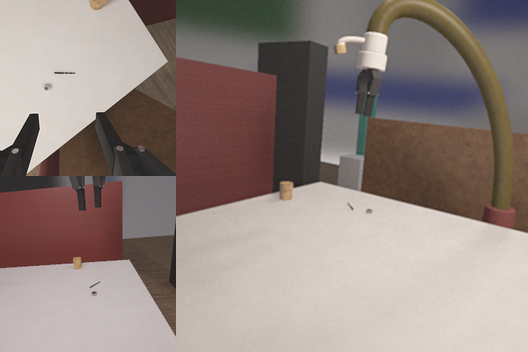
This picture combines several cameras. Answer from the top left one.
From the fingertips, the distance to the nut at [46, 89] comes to 27.0 cm.
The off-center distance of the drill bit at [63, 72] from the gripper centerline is 0.8 cm left.
